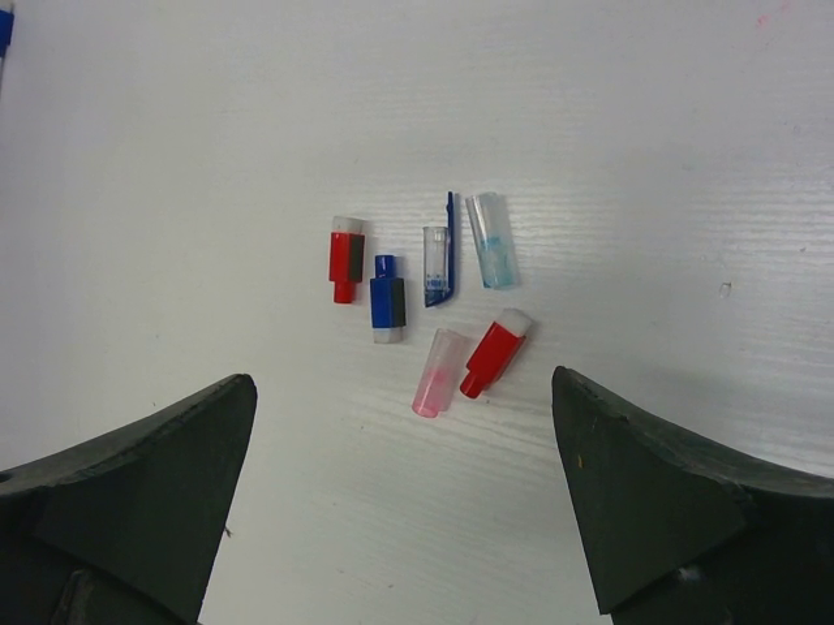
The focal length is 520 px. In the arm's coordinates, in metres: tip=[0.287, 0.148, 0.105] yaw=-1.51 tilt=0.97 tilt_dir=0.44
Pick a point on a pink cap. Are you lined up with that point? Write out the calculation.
Pink cap: at (441, 374)
Spot straight below the gripper: (487, 362)
Offset right in the image: about -0.023 m
Offset up in the image: about -0.006 m
Image right, in the arm's axes = (cos(yaw), sin(yaw)) = (cos(-1.51), sin(-1.51)) = (0.061, -0.998)
Image up, in the arm's axes = (-sin(yaw), cos(yaw)) = (0.998, 0.061)
Move = offset right * image right + offset up * image up = -0.023 * (0.061, -0.998) + (-0.006) * (0.998, 0.061) = (-0.007, 0.023) m
New position = tip + move = (0.287, 0.148) + (-0.007, 0.023) = (0.280, 0.171) m
Distance to move = sqrt((-0.007)^2 + 0.023^2) = 0.024 m
Lined up (within 0.02 m)? 0.024 >= 0.02, so no
